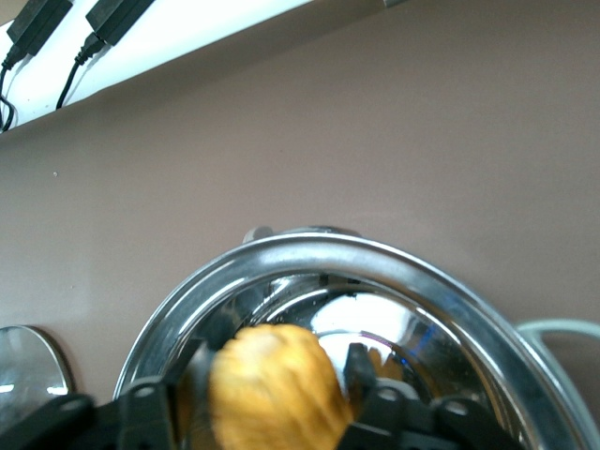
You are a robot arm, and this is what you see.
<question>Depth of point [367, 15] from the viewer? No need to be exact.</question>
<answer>36cm</answer>
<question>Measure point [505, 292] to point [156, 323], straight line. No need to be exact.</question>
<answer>24cm</answer>
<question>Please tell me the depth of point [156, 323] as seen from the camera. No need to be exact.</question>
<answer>21cm</answer>
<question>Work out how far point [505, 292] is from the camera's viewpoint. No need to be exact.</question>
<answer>26cm</answer>
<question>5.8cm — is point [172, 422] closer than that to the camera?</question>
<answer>no</answer>
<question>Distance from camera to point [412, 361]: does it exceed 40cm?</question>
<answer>no</answer>
